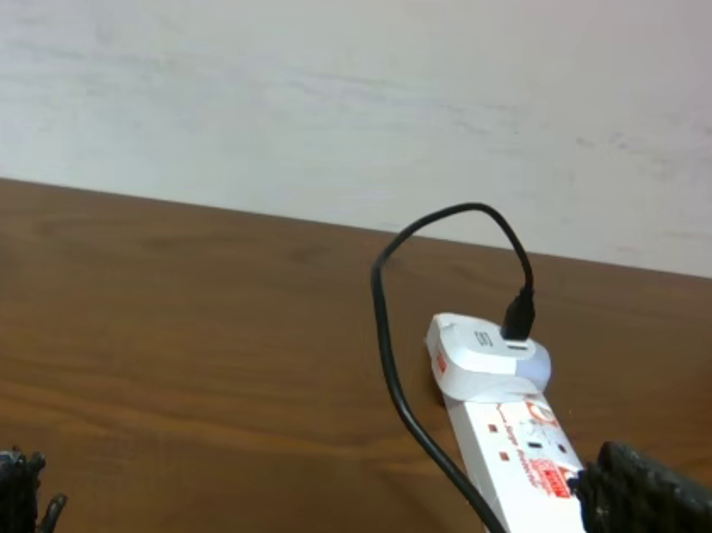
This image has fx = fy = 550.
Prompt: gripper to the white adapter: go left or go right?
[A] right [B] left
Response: [A]

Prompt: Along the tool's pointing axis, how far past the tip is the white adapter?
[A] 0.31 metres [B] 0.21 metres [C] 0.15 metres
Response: [B]

